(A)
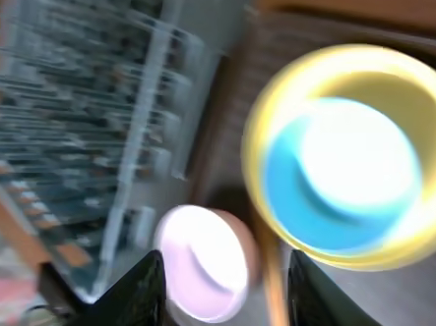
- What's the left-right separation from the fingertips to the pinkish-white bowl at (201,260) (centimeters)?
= 2.8 left
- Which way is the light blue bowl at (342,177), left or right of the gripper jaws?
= right
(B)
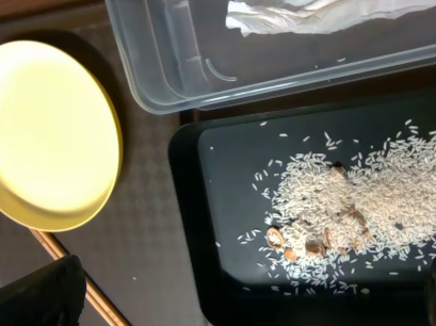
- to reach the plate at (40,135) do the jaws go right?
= Nope.
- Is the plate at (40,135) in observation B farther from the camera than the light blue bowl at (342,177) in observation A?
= Yep.
